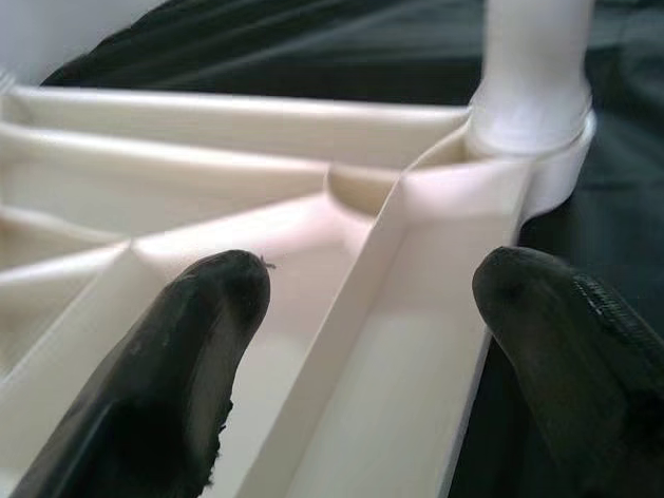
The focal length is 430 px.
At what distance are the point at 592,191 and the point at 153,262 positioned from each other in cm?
25.6

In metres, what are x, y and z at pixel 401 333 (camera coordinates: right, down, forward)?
(0.032, 0.039, 0.194)

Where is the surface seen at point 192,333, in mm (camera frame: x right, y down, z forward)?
(-22, 13, 67)

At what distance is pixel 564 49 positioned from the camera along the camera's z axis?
185 mm

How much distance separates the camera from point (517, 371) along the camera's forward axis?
0.087 metres

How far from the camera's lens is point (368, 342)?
0.195 m

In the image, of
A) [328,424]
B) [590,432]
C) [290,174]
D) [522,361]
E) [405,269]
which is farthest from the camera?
[290,174]

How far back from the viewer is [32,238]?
33.1 cm

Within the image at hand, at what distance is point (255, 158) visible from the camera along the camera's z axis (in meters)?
0.273

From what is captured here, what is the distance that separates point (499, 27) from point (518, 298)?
0.154 metres

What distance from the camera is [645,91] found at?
10.76 inches

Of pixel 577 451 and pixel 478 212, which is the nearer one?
pixel 577 451

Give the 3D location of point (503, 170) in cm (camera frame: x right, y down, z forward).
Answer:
(8.6, -4.0, 21.3)

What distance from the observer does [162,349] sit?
2.45 inches

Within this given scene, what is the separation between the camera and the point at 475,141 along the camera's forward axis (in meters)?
0.220

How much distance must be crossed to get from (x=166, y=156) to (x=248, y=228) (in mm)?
120

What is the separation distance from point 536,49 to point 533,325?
0.516ft

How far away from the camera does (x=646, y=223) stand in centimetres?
21.4

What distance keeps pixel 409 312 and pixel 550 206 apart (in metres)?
0.104

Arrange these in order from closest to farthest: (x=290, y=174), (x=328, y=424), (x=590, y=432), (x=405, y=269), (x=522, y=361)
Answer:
(x=590, y=432)
(x=522, y=361)
(x=328, y=424)
(x=405, y=269)
(x=290, y=174)

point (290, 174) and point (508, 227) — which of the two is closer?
point (508, 227)

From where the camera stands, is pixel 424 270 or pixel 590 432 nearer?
pixel 590 432

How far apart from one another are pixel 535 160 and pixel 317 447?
0.169m
